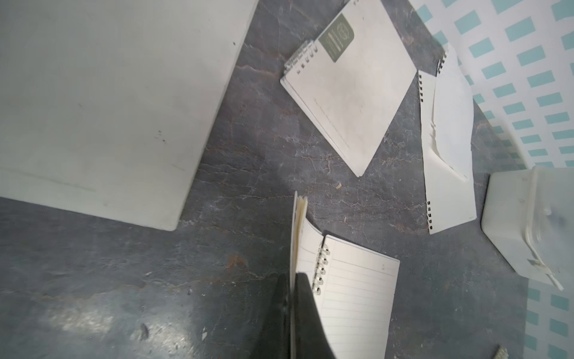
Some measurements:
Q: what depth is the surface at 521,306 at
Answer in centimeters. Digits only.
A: 51
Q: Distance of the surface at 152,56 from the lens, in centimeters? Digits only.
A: 15
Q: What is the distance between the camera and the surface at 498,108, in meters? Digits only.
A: 0.47
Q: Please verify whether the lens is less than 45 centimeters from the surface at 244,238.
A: Yes
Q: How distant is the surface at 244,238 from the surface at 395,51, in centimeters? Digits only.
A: 33
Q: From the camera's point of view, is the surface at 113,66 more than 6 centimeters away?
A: Yes
